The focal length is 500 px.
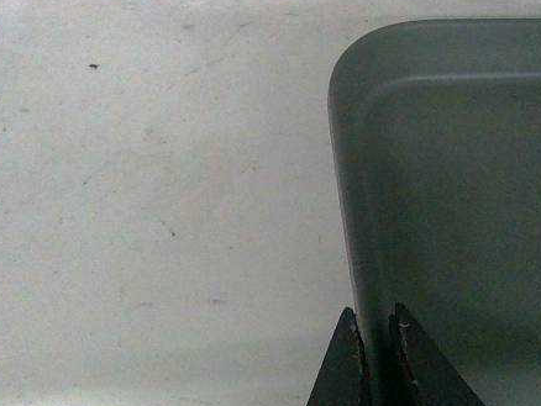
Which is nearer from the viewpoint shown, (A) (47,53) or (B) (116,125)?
(B) (116,125)

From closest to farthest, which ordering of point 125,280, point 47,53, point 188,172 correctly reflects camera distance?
point 125,280 < point 188,172 < point 47,53

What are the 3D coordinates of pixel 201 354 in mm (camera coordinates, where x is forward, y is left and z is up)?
(107, 15, -32)

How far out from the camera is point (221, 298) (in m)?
0.12

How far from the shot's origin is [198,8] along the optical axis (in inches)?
7.77

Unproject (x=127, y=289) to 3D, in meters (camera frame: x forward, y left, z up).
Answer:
(0.119, 0.033, -0.020)

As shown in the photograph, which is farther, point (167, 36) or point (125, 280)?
point (167, 36)

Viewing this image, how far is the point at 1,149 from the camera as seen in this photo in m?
0.15

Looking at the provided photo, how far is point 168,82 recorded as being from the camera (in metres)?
0.17

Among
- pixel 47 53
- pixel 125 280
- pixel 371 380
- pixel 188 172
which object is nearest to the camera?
pixel 371 380

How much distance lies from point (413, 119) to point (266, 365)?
8.0 centimetres

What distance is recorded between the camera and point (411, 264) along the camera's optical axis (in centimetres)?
11.0

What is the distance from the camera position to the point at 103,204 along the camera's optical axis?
136 millimetres

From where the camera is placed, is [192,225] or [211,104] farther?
[211,104]

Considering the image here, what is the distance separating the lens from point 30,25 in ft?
0.63

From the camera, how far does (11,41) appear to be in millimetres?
186

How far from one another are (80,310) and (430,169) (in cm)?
9.1

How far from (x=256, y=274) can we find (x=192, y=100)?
0.07m

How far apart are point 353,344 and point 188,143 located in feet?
0.29

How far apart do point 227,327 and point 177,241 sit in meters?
0.03

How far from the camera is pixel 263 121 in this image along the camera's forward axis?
0.15 m

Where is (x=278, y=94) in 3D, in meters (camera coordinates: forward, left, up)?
(0.163, -0.003, 0.035)

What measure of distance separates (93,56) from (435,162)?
0.12 m
